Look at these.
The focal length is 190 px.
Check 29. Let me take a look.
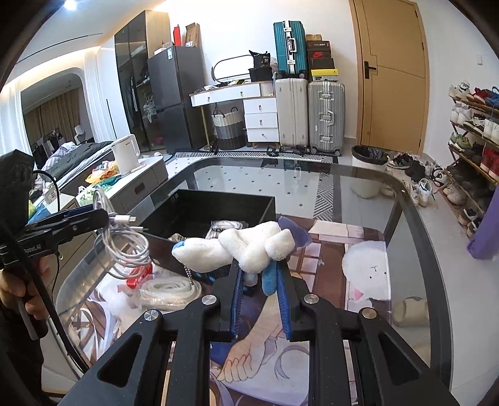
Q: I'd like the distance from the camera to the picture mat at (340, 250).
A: ~10.7 inches
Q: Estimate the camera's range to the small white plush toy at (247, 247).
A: ~4.4 inches
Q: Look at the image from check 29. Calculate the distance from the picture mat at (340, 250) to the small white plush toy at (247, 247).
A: ~8.3 inches
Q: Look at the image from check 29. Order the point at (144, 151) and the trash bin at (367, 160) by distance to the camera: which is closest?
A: The trash bin at (367, 160)
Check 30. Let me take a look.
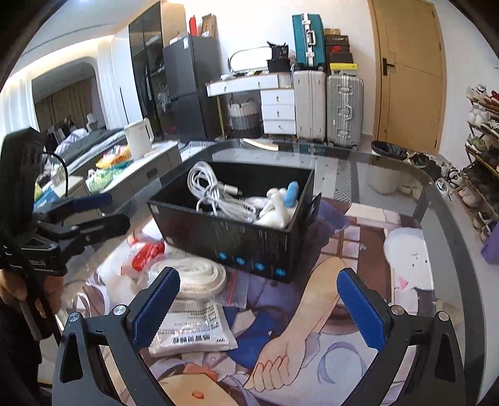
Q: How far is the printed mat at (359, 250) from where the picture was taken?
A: ~8.3 inches
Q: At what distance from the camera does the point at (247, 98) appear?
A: ~81.8 inches
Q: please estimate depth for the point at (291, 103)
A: ~62.7 inches
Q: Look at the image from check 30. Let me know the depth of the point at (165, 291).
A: ~3.4 inches
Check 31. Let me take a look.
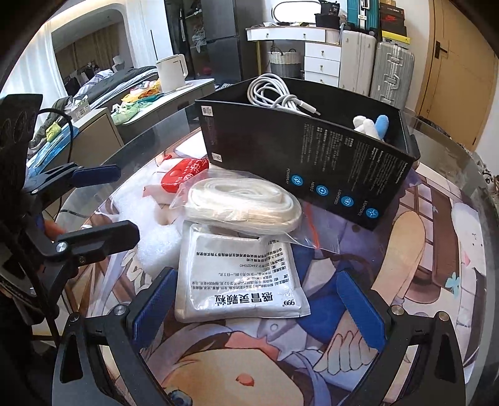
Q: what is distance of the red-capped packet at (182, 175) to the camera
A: ~6.2 inches
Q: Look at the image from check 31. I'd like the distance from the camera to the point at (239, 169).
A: ~7.1 inches
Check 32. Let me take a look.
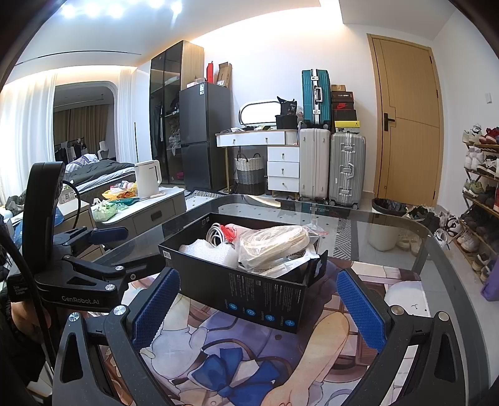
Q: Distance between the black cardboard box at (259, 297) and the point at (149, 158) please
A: ~130.4 inches
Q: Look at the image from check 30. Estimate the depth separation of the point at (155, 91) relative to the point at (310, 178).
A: ~71.4 inches
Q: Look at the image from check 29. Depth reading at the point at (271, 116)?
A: ~67.2 inches
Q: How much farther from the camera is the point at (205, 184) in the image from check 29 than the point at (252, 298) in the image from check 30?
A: 12.7 inches
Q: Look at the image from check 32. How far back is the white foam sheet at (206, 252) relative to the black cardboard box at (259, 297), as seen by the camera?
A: ~1.5 inches
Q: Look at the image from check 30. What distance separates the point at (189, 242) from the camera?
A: ~8.4 inches
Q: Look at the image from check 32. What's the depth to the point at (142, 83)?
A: ~88.2 inches
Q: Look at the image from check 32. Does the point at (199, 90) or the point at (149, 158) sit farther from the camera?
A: The point at (149, 158)
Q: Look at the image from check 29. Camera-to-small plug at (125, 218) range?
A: ~6.2 inches
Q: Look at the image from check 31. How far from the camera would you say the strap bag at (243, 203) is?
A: ~4.7 inches
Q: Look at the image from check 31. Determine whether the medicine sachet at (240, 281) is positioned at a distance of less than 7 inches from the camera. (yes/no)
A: Yes
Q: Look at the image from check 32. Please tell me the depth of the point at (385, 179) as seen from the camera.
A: ~74.6 inches
